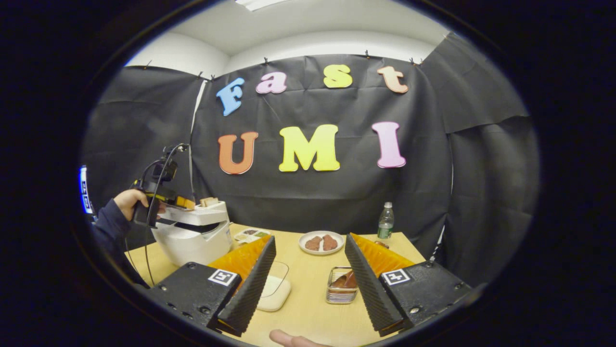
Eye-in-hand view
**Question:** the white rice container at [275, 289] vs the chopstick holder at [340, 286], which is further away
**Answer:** white rice container

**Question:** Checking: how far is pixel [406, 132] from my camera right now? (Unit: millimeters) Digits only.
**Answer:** 756

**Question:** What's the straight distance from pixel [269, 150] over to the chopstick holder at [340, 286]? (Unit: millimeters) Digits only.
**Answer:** 846

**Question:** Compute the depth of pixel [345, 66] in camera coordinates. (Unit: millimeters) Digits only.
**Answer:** 802

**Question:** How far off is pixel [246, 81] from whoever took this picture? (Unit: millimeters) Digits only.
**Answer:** 902

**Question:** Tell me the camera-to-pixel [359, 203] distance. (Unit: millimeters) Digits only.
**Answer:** 829

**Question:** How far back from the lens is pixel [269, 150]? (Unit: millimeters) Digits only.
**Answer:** 902

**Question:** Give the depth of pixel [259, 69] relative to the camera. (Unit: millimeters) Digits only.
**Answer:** 887

